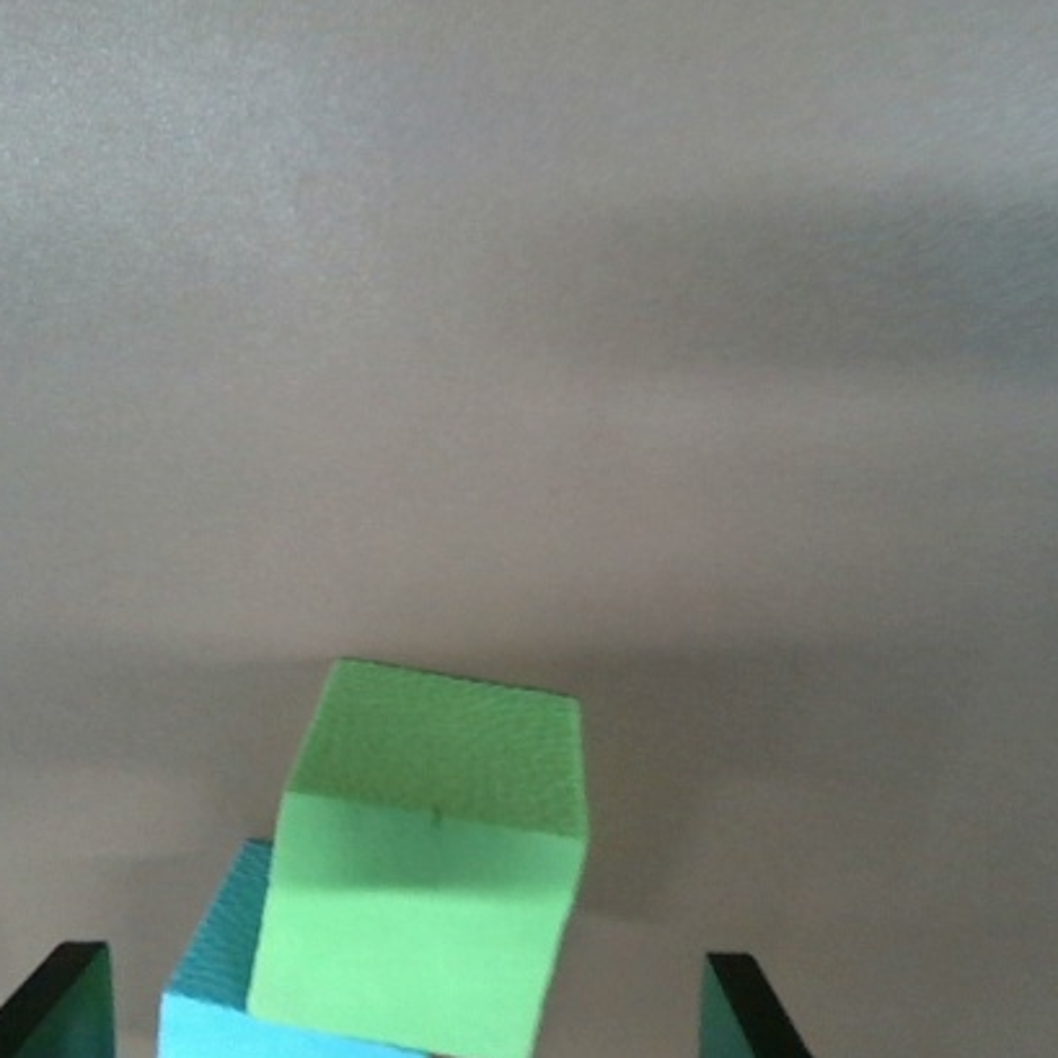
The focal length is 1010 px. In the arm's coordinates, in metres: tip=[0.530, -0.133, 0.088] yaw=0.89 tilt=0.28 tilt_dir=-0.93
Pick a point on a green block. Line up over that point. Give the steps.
Green block: pixel (430, 844)
Spot straight below the gripper: (430, 878)
Error right in the image ≈ 0.000 m
Error up in the image ≈ 0.008 m
Image right, in the arm's axes = (cos(yaw), sin(yaw)) = (cos(0.89), sin(0.89)) = (0.629, 0.777)
Image up, in the arm's axes = (-sin(yaw), cos(yaw)) = (-0.777, 0.629)
Move = error right × image right + error up × image up = 0.000 × (0.629, 0.777) + 0.008 × (-0.777, 0.629) = (-0.006, 0.005) m
Target = tip + move = (0.530, -0.133) + (-0.006, 0.005) = (0.524, -0.128) m
Distance to move = √((-0.006)² + 0.005²) = 0.008 m
Lined up to begin with (within 0.02 m)? 0.008 < 0.02, so yes
